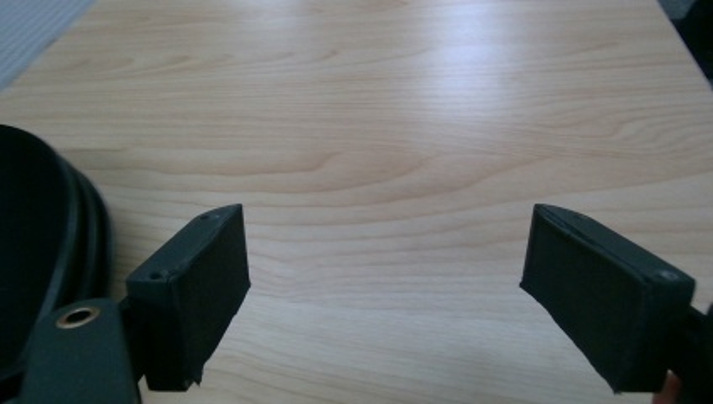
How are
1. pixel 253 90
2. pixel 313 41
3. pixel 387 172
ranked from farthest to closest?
pixel 313 41, pixel 253 90, pixel 387 172

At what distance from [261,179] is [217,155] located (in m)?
0.036

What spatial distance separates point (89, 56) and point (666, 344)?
39.1 centimetres

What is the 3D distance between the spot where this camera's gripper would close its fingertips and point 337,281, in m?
0.058

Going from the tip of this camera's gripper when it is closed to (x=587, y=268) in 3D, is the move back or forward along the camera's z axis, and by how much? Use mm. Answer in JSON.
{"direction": "back", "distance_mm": 39}

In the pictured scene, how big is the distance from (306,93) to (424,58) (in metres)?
0.081

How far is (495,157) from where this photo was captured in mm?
187

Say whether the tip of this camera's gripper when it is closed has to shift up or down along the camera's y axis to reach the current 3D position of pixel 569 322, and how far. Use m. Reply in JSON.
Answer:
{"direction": "down", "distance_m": 0.018}

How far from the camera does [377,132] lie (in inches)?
8.20

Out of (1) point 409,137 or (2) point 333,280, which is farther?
(1) point 409,137

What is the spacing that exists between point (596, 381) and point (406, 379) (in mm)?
66

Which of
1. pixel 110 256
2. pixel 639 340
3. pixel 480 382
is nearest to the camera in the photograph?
pixel 639 340

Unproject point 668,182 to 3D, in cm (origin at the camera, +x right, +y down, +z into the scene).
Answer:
(14.4, -0.9, 16.6)

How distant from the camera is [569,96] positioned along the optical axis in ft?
0.669

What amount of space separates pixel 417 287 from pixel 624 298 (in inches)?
3.73

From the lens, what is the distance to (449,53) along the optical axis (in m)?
0.239

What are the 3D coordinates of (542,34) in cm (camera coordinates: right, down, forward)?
(12.3, -11.0, 23.7)

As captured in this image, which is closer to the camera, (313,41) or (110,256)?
(110,256)

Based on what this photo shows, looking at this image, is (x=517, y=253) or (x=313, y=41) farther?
(x=313, y=41)

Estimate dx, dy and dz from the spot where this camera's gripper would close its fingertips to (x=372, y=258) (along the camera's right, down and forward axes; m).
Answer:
(-0.001, 0.017, 0.053)

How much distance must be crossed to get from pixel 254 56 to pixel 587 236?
255mm

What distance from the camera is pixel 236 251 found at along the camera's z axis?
0.085 meters

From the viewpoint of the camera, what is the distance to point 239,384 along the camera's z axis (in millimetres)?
142

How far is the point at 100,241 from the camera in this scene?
149 millimetres

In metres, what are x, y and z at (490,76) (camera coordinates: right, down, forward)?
(0.082, -0.077, 0.221)

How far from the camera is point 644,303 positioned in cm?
6.1

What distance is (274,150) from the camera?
0.211 m
